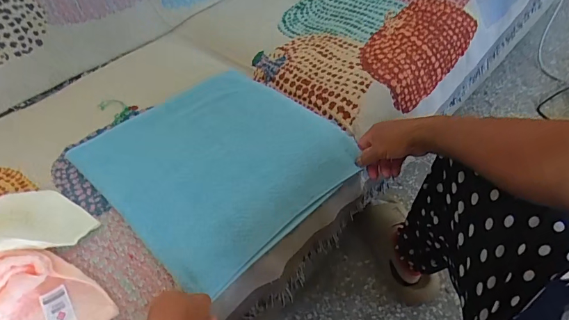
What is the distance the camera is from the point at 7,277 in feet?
1.389

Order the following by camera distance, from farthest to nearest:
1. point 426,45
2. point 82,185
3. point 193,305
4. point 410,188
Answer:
point 410,188 > point 426,45 > point 82,185 > point 193,305

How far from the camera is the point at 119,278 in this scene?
1.548ft

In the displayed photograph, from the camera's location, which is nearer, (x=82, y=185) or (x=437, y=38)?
(x=82, y=185)

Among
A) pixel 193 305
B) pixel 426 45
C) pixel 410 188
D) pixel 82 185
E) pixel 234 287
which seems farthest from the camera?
pixel 410 188

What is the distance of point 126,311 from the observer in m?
0.454

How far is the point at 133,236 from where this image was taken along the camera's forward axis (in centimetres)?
50.5

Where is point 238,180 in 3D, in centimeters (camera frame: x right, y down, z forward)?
(-6.8, 3.0, 56.9)

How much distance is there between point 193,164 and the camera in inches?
22.66

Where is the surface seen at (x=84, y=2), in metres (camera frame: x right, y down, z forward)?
(-0.405, -0.319, 0.788)

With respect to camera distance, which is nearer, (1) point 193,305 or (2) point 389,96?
(1) point 193,305

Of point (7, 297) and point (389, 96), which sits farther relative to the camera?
point (389, 96)

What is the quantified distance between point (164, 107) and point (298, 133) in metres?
0.236

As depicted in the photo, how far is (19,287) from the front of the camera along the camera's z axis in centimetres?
42.2

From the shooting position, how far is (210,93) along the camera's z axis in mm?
682

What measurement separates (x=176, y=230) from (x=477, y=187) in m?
0.403

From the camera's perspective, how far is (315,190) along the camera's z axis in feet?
1.905

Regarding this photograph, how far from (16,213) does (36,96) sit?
1.175 feet

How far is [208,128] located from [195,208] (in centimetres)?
15.3

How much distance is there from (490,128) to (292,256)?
32.3cm

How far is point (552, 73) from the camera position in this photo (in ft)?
4.111

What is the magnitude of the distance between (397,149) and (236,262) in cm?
27.3

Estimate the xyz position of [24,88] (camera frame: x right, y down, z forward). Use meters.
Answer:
(-0.513, -0.141, 0.768)
